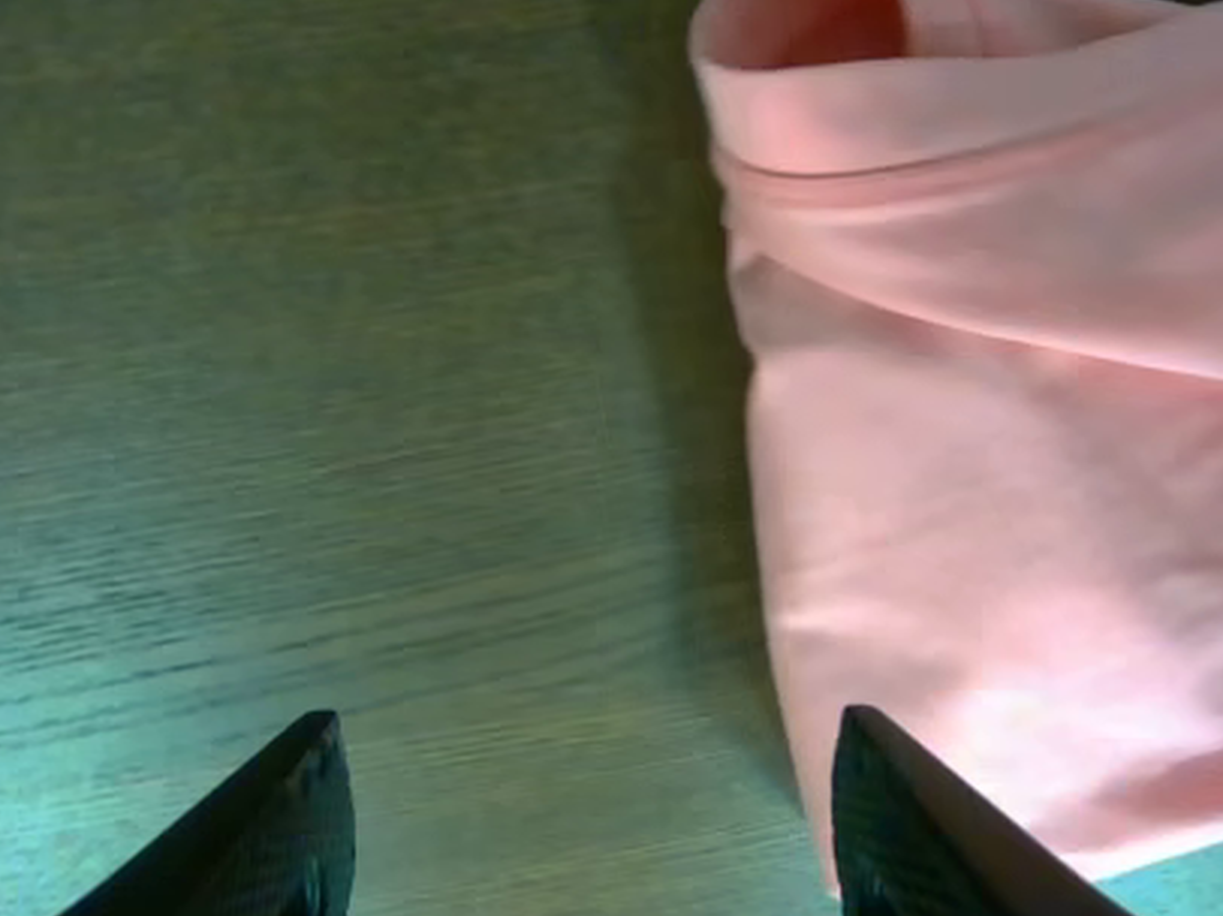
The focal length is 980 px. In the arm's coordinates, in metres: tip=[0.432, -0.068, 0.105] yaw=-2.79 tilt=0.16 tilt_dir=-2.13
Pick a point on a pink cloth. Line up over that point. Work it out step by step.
Pink cloth: at (1149, 233)
Going straight down, the gripper lands at: (528, 383)
Error right in the picture ~ 0.119 m
Error up in the picture ~ 0.033 m
Picture right, in the arm's axes = (cos(yaw), sin(yaw)) = (cos(-2.79), sin(-2.79)) = (-0.939, -0.344)
Picture up, in the arm's axes = (-sin(yaw), cos(yaw)) = (0.344, -0.939)
Move = error right * picture right + error up * picture up = 0.119 * (-0.939, -0.344) + 0.033 * (0.344, -0.939) = (-0.100, -0.072) m
Goal = tip + move = (0.432, -0.068) + (-0.100, -0.072) = (0.332, -0.140) m
Length of the move = sqrt((-0.100)**2 + (-0.072)**2) = 0.123 m
Already lined up (within 0.02 m)? 0.123 >= 0.02, so no
